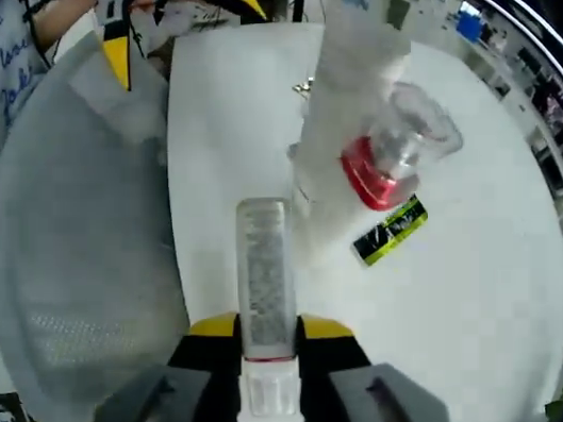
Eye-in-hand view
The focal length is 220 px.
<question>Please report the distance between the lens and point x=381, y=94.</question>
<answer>8.3 centimetres</answer>
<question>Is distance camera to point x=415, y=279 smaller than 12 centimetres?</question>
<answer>no</answer>
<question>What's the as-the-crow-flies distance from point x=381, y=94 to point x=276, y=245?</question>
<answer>8.7 centimetres</answer>
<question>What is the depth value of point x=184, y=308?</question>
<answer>19.0 centimetres</answer>
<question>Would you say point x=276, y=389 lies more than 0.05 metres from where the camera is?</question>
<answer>yes</answer>
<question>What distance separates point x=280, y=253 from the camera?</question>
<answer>10.6 centimetres</answer>
